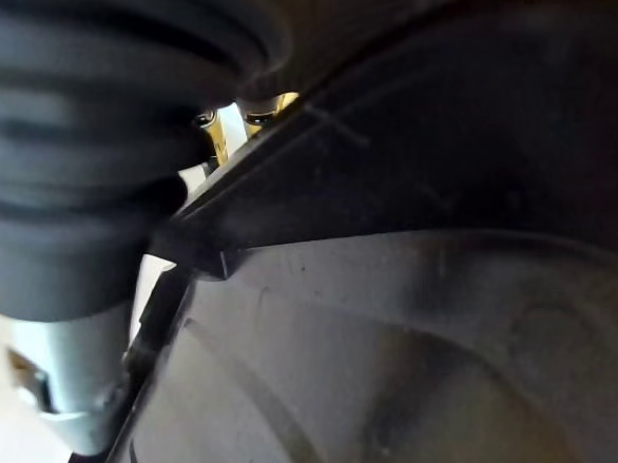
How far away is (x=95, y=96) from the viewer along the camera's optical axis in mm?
52

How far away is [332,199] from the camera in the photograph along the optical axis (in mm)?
75

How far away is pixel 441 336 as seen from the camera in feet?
0.213

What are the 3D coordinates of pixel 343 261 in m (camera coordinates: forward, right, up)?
(0.084, 0.009, -0.007)

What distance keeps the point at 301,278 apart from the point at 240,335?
0.101 feet

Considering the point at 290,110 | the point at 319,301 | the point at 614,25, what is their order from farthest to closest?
the point at 319,301, the point at 290,110, the point at 614,25

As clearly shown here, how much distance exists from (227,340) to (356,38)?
0.094 meters

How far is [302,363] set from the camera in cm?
8.4

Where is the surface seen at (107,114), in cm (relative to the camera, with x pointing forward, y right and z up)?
(5.5, -3.4, 2.0)

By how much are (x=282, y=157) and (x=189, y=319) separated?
9.2 cm

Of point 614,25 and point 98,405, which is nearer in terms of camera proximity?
point 614,25

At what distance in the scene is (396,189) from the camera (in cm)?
6.7

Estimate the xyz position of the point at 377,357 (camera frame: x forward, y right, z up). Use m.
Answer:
(0.071, 0.014, -0.027)

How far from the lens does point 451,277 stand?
66mm

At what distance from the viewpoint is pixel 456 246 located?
0.067 meters

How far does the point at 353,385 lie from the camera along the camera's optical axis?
7.3 centimetres

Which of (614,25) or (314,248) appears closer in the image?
(614,25)

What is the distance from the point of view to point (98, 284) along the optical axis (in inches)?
2.99

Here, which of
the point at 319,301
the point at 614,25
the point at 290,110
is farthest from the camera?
the point at 319,301

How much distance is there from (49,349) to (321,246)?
0.252ft

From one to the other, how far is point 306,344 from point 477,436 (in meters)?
0.041
